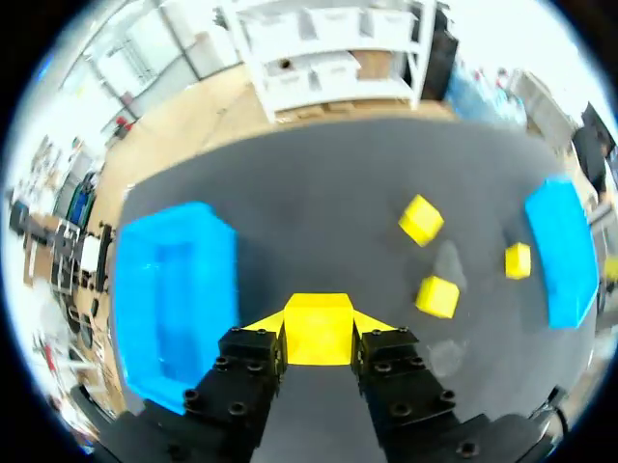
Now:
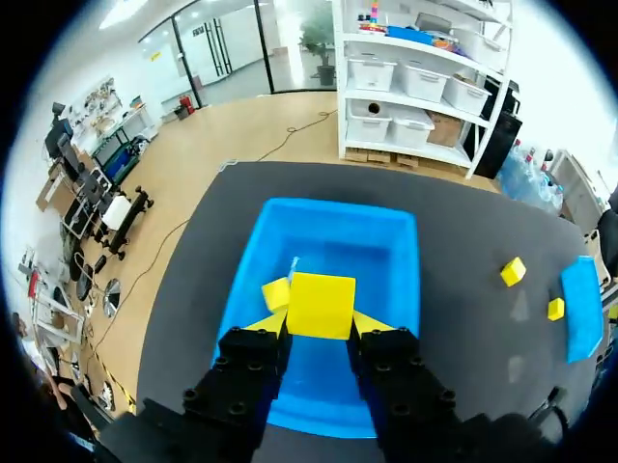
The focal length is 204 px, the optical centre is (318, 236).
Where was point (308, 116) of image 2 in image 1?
[236, 91]
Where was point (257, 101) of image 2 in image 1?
[187, 94]
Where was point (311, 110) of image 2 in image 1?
[238, 84]
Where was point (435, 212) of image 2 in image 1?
[288, 169]
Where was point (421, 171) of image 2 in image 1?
[359, 113]
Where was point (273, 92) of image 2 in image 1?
[200, 78]
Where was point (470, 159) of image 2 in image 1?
[411, 88]
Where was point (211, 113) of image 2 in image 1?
[149, 120]
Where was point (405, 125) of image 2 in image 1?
[328, 72]
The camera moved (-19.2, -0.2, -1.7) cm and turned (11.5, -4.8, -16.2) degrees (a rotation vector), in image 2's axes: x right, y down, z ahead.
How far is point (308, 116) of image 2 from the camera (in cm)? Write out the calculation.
Match in image 1: (236, 91)
Lens distortion: too large to triangulate
Depth by eye ≈ 196.3 cm
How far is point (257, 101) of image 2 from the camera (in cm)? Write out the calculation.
Match in image 1: (187, 94)
Lens distortion: too large to triangulate
Depth by eye ≈ 243.2 cm
